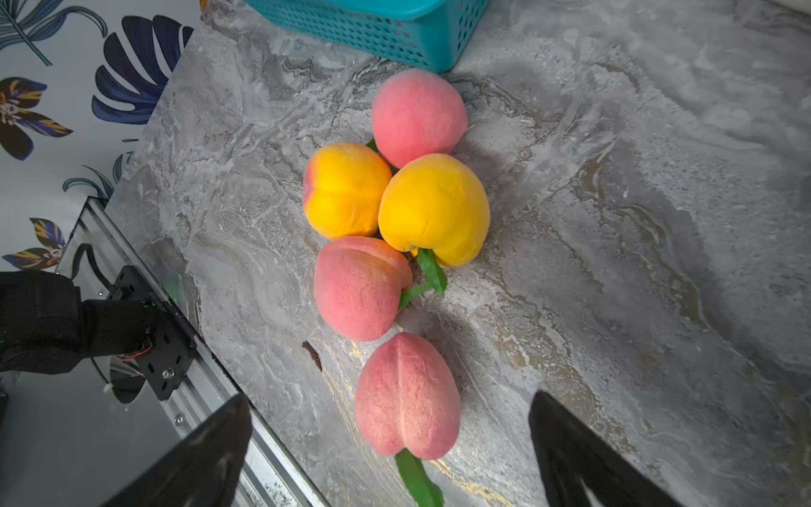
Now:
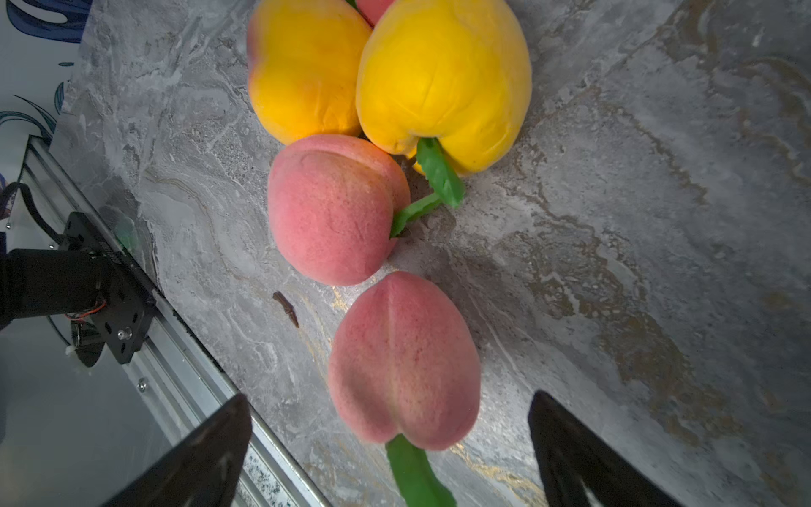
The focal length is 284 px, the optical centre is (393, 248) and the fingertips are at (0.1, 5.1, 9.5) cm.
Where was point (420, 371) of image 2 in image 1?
[419, 402]
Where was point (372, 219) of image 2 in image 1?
[388, 299]
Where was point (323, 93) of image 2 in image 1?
[356, 211]
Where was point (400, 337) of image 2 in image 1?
[405, 379]
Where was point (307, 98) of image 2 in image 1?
[345, 214]
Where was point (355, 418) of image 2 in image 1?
[375, 436]
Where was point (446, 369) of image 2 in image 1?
[435, 401]
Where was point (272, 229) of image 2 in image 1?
[311, 296]
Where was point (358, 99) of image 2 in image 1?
[380, 217]
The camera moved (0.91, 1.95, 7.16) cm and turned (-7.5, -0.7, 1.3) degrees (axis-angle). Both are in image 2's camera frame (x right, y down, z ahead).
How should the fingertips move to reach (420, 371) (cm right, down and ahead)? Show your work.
In image 1: (419, 402)
Lens distortion: small, but non-square pixels can throw off triangulation
Depth by eye ≈ 10.1 cm
Right of the camera ≈ 1.0 cm
Down from the camera ≈ 4.1 cm
Offset = (right, down, depth) - fingertips = (1.0, 4.1, 10.1) - (0.1, 5.1, 9.5) = (0.9, -1.0, 0.6) cm
Between the fingers? maybe
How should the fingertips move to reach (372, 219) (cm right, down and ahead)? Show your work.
In image 1: (388, 299)
Lens distortion: small, but non-square pixels can throw off triangulation
Depth by eye ≈ 13.0 cm
Right of the camera = (x - centre x) * depth / focal length = (372 - 393) * 13.0 / 284 = -1.0 cm
Down from the camera = (y - centre y) * depth / focal length = (219 - 248) * 13.0 / 284 = -1.3 cm
Offset = (right, down, depth) - fingertips = (-1.0, -1.3, 13.0) - (0.1, 5.1, 9.5) = (-1.1, -6.4, 3.5) cm
Between the fingers? no
